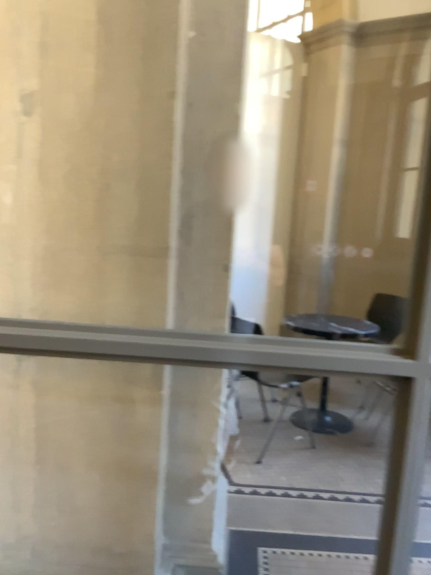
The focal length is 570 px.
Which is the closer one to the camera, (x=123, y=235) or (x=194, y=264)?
(x=123, y=235)

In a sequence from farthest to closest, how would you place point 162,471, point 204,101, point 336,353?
point 162,471 → point 204,101 → point 336,353

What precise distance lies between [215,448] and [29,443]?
23.9 inches

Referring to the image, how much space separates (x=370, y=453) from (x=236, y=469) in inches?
35.1

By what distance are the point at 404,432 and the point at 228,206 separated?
93 cm

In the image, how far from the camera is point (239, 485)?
3.01m

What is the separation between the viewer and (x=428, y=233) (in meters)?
1.25

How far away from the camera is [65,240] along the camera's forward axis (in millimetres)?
1683

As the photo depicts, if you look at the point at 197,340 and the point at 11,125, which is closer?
the point at 197,340

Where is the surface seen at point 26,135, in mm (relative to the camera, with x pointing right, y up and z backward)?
(-541, 433, -1645)

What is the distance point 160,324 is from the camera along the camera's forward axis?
5.60 ft

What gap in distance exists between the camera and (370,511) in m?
2.80

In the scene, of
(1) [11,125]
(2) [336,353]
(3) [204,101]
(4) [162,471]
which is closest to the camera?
(2) [336,353]

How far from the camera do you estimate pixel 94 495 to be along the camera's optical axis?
5.90ft

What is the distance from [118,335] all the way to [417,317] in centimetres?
69

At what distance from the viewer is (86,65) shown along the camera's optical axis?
1.61m

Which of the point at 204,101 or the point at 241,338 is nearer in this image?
the point at 241,338

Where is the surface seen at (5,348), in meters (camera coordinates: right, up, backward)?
(-0.49, -0.14, -1.32)

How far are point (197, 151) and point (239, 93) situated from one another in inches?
8.7

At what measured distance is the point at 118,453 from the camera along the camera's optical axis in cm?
178

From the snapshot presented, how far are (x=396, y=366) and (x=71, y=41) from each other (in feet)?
4.03

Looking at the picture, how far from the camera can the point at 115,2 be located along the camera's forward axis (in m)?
1.58

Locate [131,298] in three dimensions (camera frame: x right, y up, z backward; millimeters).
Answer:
(-251, -34, -1700)
